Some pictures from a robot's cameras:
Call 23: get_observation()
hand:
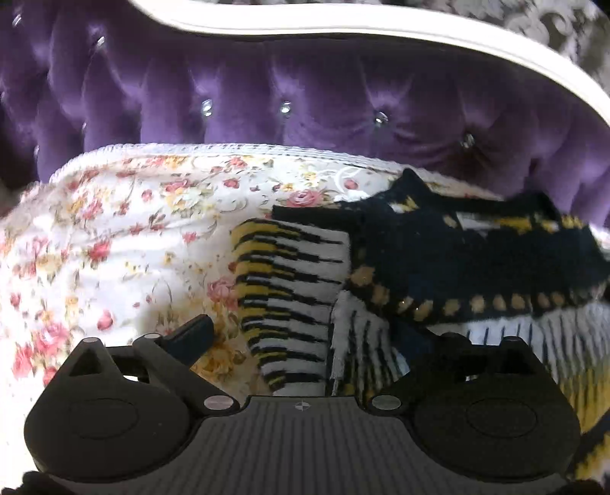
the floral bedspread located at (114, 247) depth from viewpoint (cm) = 17.3
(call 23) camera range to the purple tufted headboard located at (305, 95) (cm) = 24.8
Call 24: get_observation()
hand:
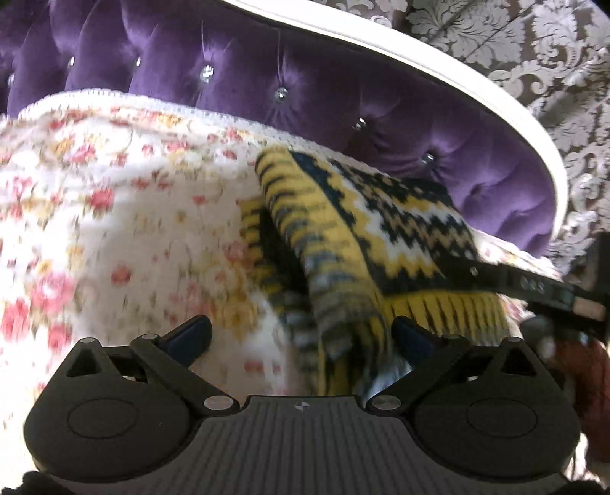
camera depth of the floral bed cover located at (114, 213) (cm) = 15.6
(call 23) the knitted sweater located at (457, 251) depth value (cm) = 15.3
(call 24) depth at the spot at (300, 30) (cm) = 24.0
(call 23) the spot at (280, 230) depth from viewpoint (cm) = 15.3
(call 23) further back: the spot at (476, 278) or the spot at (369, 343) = spot at (476, 278)
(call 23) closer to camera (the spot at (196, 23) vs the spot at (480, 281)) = spot at (480, 281)
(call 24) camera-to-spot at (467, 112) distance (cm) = 27.1
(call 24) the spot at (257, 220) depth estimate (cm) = 19.4
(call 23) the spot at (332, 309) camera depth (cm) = 12.2
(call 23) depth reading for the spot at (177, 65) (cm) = 24.2
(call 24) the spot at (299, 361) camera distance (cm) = 14.8
